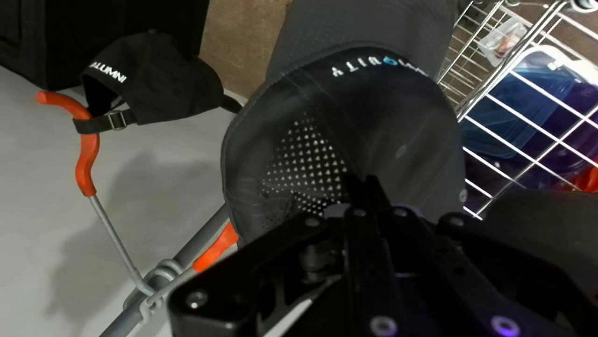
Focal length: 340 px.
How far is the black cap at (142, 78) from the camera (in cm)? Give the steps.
Real size ≈ 15.9 cm
Opposite edges: (84, 88), (210, 67)
Apparent size = √((210 − 84)² + (88 − 67)²) = 128 px
Depth = focal length × real size ÷ apparent size = 340 × 15.9 ÷ 128 = 42.2 cm
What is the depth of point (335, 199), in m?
0.17
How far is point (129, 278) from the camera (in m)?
0.68
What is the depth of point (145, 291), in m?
0.50
